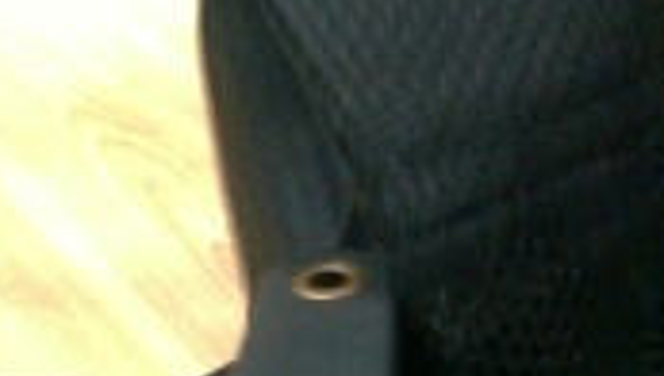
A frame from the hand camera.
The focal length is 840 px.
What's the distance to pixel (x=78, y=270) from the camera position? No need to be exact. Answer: 36 centimetres
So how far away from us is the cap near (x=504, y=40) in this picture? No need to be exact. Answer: 8 centimetres
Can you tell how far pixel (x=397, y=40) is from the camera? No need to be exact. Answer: 7 centimetres
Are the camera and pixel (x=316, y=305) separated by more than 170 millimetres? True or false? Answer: false
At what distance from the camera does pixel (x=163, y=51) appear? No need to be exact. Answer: 45 centimetres
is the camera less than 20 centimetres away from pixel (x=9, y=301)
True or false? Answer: false
